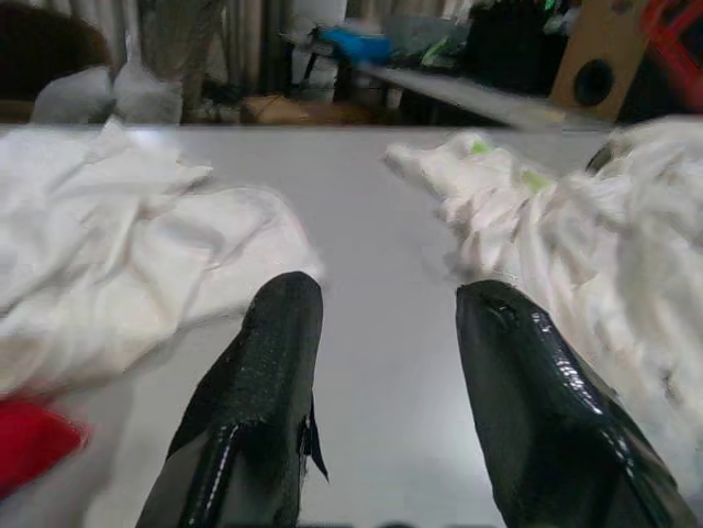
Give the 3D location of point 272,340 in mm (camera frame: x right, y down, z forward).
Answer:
(-13, 12, 71)

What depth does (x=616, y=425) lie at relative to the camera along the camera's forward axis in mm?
60

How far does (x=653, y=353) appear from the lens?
0.30 meters

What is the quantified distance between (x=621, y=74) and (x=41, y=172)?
1.21 meters

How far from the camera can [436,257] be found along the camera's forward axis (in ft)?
1.34

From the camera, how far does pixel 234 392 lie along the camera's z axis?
6.3 cm

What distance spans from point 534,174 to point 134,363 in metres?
0.53

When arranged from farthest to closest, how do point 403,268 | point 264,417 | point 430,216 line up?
1. point 430,216
2. point 403,268
3. point 264,417

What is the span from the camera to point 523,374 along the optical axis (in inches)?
2.72

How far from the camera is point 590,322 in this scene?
0.32 m

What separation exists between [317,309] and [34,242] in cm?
27.3

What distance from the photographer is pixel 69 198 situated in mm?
349

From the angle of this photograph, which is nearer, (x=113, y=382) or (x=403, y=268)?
(x=113, y=382)

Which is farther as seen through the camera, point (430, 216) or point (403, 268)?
point (430, 216)

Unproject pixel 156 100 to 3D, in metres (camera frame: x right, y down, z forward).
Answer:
(-0.524, -0.429, 1.183)

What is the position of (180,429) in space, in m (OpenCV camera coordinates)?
(-0.025, 0.023, 0.064)

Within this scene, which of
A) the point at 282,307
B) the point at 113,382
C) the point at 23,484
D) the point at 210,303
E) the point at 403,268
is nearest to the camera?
the point at 282,307

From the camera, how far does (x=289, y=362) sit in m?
0.07

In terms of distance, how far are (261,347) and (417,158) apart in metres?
0.56

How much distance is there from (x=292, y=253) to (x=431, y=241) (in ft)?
0.45

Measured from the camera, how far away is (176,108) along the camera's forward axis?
3.962 feet

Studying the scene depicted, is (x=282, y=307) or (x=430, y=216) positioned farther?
(x=430, y=216)

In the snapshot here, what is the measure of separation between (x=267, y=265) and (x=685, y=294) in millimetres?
302
